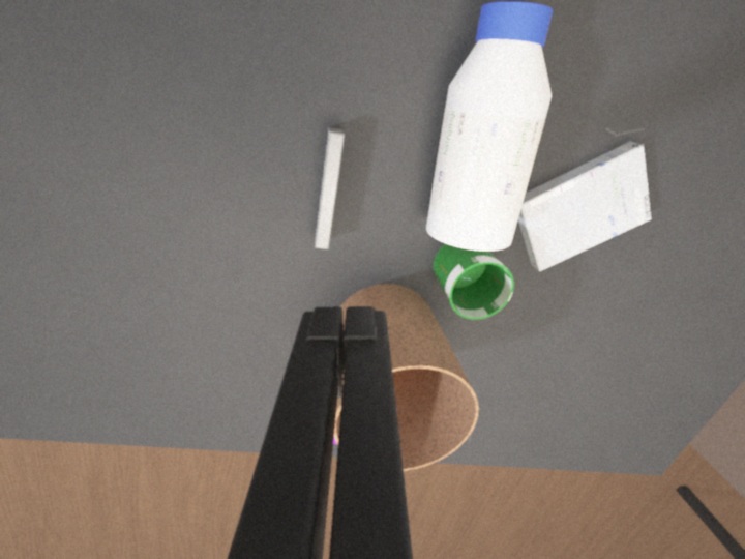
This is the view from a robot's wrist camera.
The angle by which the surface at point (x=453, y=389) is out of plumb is 1°.
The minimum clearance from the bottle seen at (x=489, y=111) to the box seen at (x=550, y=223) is 0.012 meters.
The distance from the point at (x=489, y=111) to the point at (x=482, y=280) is 0.114 meters.
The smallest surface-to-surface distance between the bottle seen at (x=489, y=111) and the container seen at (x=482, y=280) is 0.010 meters.
